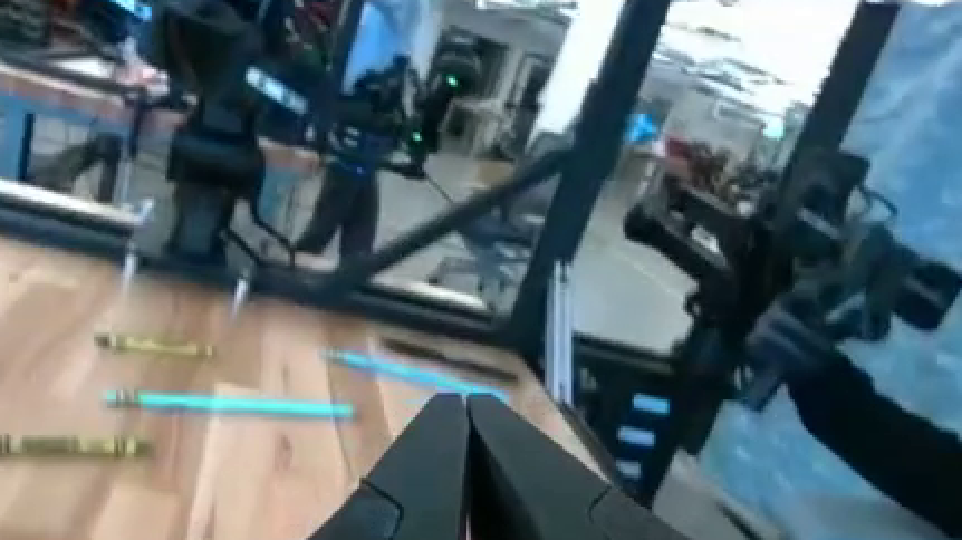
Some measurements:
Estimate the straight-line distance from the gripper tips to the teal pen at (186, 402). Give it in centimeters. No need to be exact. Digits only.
43
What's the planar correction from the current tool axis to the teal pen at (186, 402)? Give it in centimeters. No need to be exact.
16 left / 18 down
